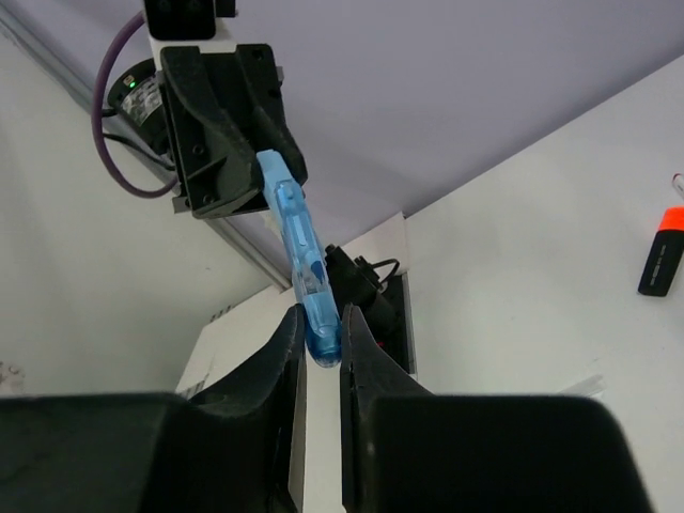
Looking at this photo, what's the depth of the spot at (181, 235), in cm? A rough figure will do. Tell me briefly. Approximately 97cm.
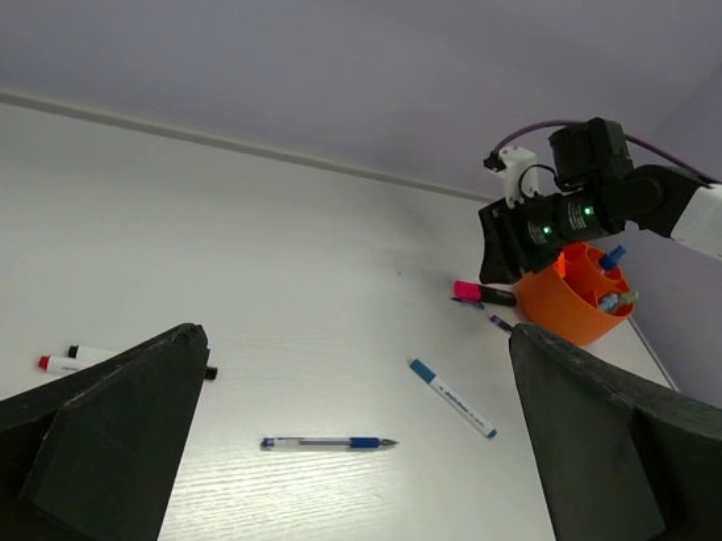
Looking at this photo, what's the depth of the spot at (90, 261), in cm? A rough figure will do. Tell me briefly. Approximately 50cm.
